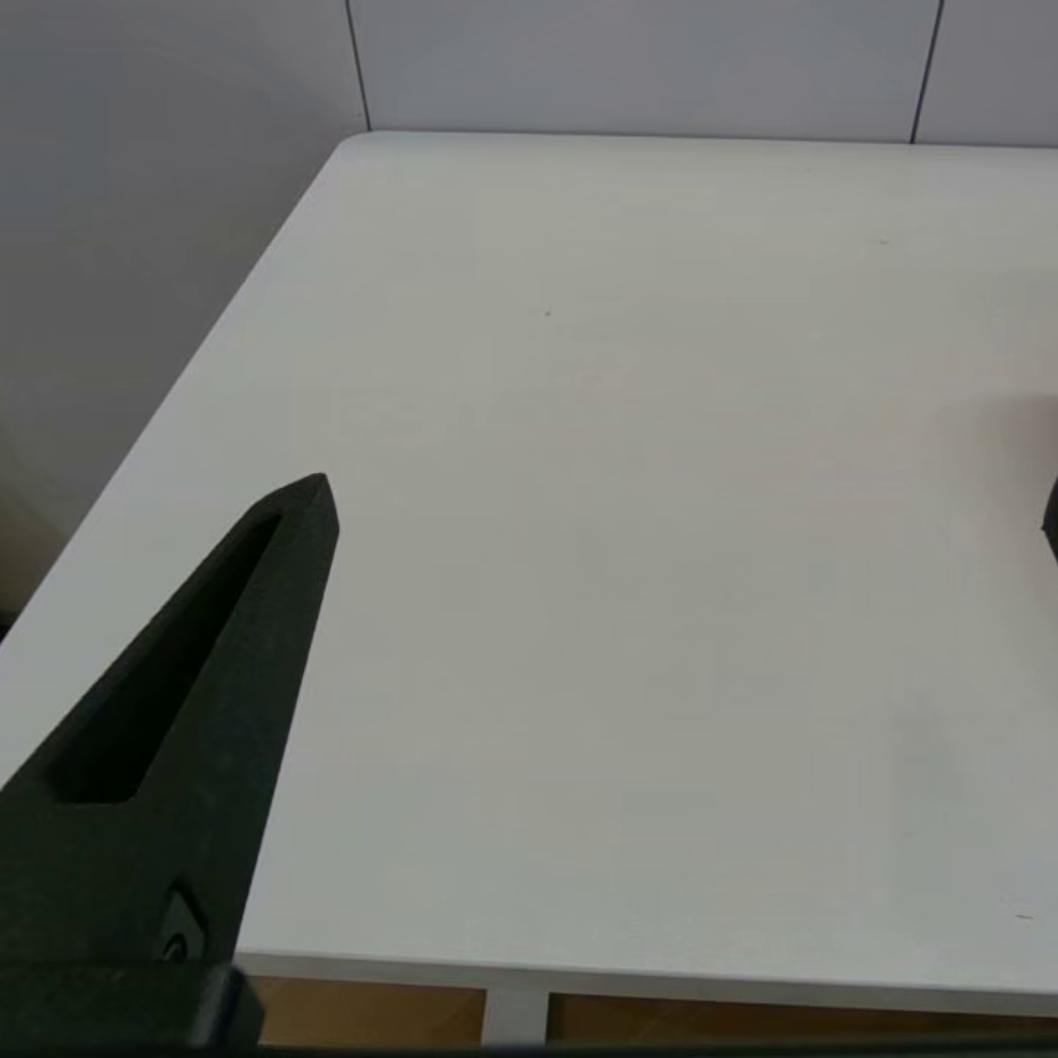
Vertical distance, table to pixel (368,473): 0 mm
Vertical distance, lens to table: 273 mm
